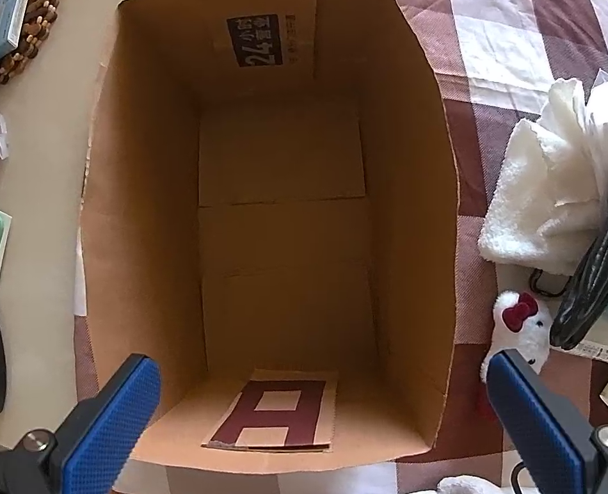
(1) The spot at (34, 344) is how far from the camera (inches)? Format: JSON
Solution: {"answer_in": 12.2}
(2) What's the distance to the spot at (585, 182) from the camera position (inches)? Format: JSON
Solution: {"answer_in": 8.7}
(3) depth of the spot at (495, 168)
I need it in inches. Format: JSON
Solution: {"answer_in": 11.8}
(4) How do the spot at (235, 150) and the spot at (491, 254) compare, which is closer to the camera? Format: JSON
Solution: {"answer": "spot at (491, 254)"}
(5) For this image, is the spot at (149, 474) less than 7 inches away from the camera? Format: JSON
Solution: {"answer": false}
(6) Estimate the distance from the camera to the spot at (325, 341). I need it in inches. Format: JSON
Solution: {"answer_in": 11.6}
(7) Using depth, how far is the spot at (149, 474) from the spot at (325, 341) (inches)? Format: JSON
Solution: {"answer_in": 8.1}
